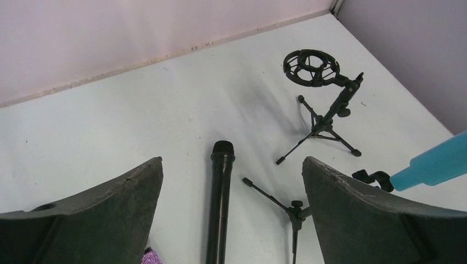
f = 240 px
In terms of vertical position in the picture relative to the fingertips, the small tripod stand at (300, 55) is further up.
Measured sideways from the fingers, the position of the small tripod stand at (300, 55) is 11.7 cm to the right.
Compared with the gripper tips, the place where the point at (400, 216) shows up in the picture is lower.
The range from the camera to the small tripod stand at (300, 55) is 41.4 cm.
